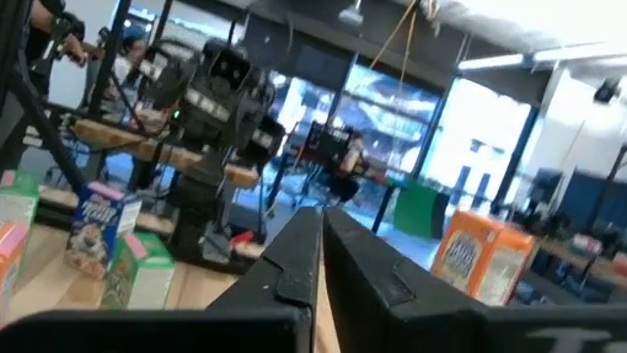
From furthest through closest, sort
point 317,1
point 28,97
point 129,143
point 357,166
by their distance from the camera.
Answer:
point 357,166
point 317,1
point 129,143
point 28,97

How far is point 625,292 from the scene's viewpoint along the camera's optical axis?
295.2 cm

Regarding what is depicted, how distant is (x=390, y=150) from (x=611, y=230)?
2.156m

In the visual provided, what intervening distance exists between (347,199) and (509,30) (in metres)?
2.422

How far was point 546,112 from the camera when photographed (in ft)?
14.867

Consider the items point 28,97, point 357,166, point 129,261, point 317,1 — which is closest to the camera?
point 129,261

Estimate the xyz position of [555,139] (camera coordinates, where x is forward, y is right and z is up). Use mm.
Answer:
(4531, 2661, 411)

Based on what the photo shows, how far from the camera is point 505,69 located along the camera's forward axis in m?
4.675

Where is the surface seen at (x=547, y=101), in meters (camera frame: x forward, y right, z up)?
(4.551, 2.604, 0.839)

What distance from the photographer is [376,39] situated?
4.378 meters

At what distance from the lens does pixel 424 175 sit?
15.763 feet

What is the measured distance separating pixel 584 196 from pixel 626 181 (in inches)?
15.62

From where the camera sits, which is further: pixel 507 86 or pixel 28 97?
pixel 507 86

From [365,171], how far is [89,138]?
331.1 centimetres

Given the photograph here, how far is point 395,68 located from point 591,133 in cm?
219.4

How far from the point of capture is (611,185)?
12.334 ft

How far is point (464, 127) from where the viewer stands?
15.579 feet

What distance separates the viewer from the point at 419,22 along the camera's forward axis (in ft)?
14.585

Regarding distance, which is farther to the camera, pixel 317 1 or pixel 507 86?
pixel 507 86

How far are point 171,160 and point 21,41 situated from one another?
1.105 m

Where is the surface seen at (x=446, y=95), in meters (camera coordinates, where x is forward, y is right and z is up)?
(4.644, 1.524, 0.934)

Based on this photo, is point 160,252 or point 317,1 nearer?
point 160,252

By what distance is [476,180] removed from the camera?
488.7 cm
